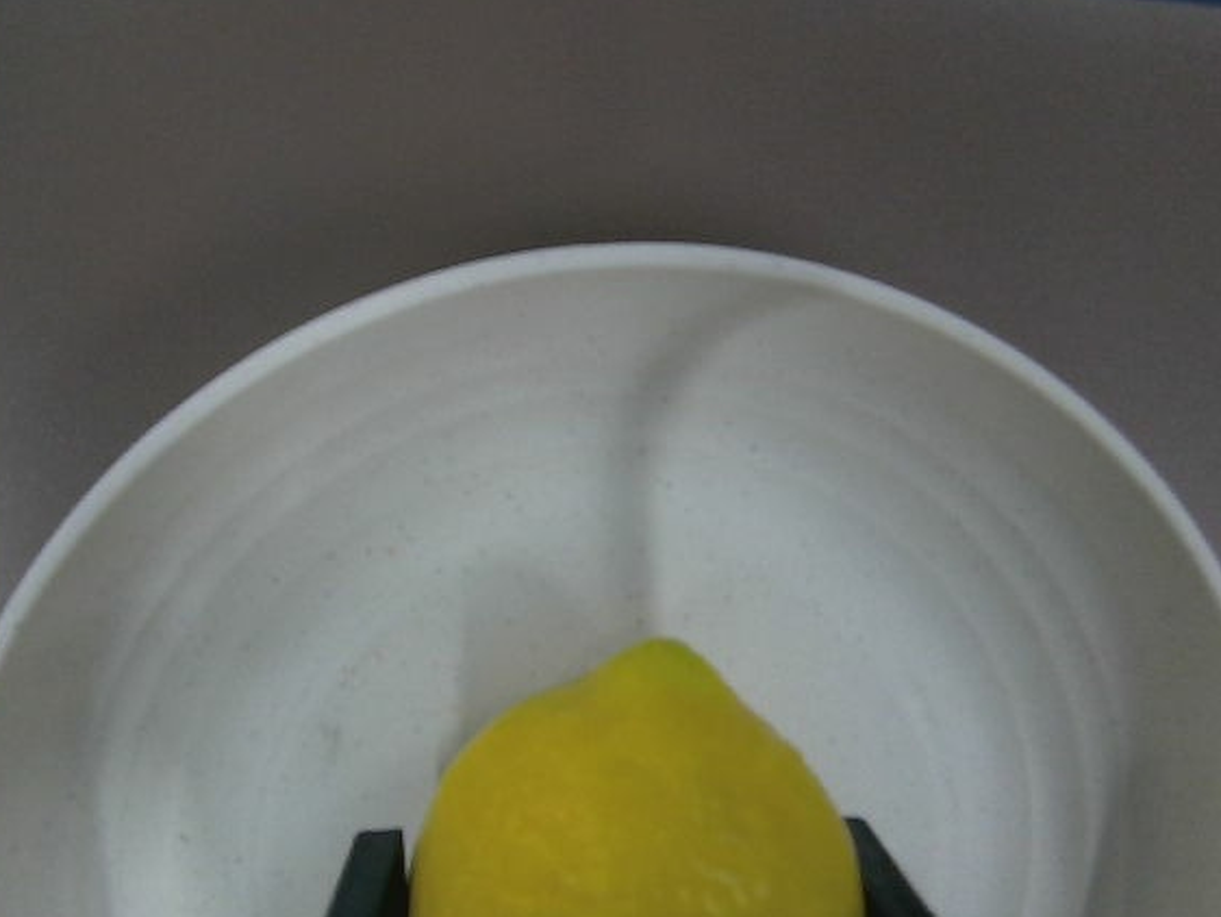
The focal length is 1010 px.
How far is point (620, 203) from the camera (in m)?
0.16
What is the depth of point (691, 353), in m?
0.15
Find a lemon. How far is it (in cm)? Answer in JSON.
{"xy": [637, 861], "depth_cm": 11.3}
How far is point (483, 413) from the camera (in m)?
0.15
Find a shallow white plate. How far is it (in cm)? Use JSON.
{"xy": [515, 466], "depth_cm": 15.5}
